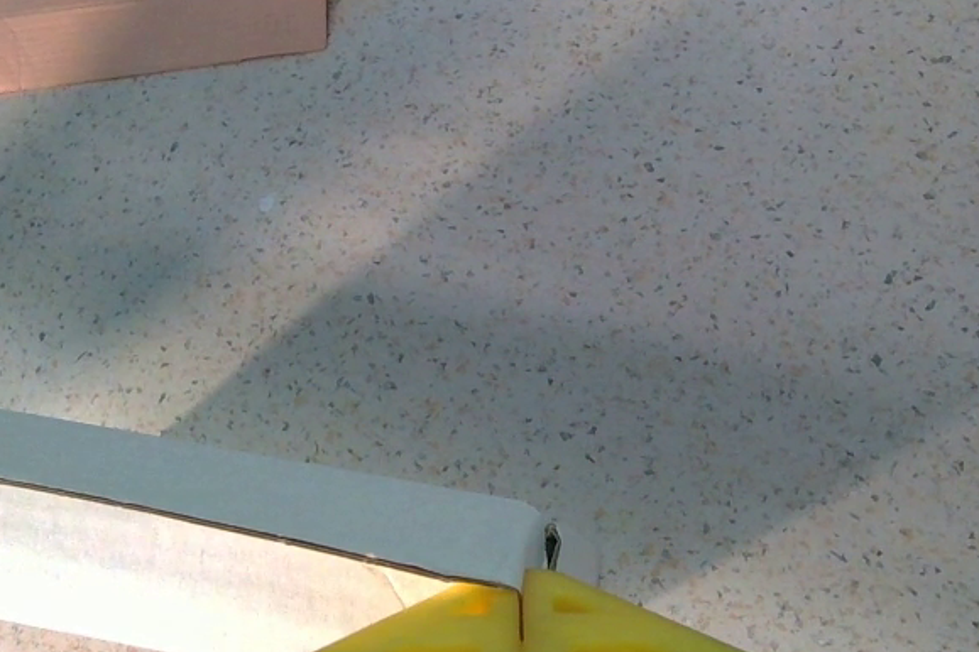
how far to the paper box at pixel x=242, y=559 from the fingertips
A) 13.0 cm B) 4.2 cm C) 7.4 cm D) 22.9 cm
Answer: B
